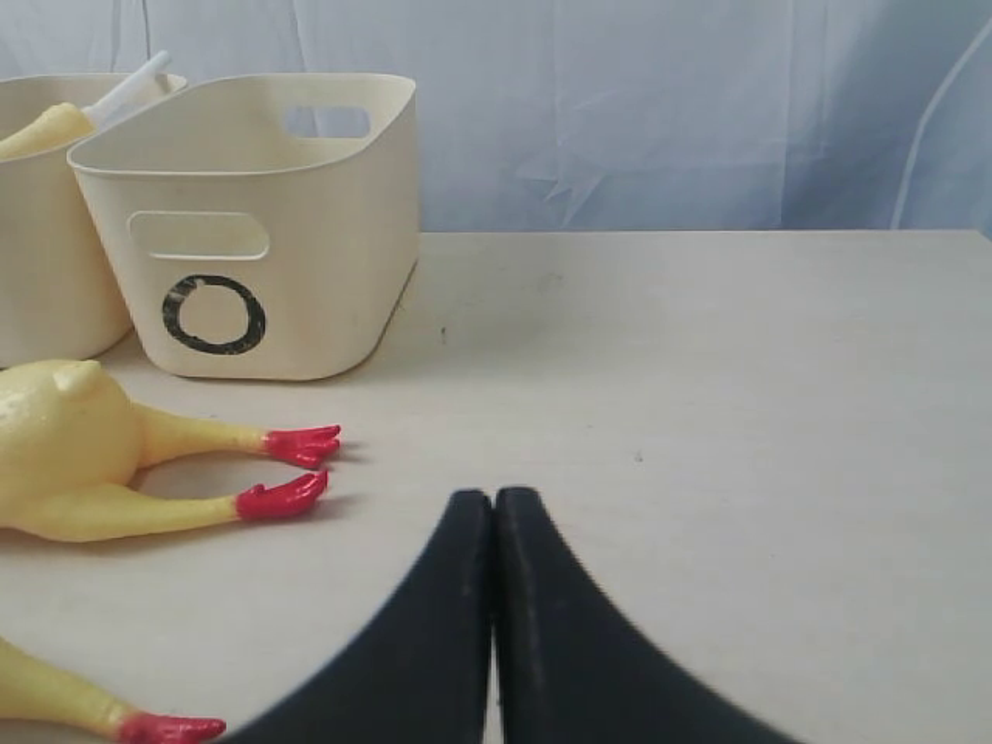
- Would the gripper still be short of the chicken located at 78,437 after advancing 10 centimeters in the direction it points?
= Yes
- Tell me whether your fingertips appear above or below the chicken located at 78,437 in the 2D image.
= Below
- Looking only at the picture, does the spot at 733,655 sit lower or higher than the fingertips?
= Lower
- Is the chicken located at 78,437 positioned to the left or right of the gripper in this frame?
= left
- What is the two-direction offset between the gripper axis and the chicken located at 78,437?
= Left: 19.3 centimeters, down: 9.9 centimeters
